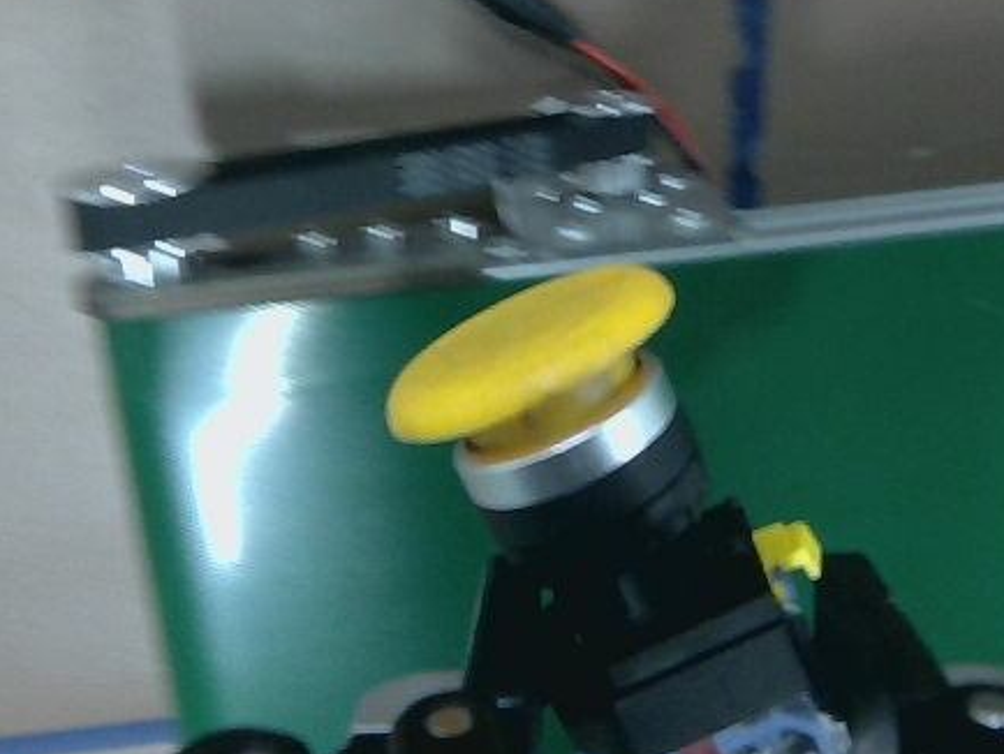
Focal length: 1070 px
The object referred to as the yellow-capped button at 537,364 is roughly 42 mm long.
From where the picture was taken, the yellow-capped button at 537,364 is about 141 mm away.
